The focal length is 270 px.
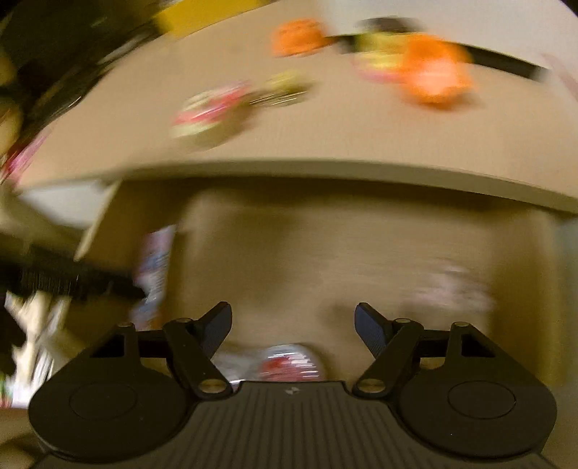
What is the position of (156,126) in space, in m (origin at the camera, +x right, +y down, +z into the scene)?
(-0.121, -0.112, 0.221)

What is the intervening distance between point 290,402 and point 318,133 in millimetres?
161

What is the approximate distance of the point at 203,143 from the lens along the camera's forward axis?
19.0 centimetres

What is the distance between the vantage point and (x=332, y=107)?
0.176 meters

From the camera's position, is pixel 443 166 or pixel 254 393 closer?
pixel 254 393

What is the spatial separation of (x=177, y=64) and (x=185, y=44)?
0.234 feet

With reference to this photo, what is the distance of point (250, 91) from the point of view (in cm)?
19.8

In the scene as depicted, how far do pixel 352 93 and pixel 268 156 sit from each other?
0.083 metres

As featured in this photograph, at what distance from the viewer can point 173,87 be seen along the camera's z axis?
245 millimetres

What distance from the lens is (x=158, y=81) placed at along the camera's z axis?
0.269 metres

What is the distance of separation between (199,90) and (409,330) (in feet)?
0.856

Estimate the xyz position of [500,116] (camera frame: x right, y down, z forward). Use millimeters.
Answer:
(162, -96, 136)

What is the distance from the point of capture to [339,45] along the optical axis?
0.202 metres

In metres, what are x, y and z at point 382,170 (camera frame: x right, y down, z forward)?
(0.061, -0.045, 0.154)

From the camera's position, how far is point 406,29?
0.143 meters

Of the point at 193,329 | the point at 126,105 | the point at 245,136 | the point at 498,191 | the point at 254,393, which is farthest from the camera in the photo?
the point at 126,105

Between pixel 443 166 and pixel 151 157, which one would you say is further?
pixel 151 157

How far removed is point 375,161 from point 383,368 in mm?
124

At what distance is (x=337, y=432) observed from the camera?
42mm

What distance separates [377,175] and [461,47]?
0.157 meters

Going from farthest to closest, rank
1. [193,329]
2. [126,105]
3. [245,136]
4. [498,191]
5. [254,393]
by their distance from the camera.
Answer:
1. [126,105]
2. [245,136]
3. [498,191]
4. [193,329]
5. [254,393]

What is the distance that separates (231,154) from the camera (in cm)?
17.9
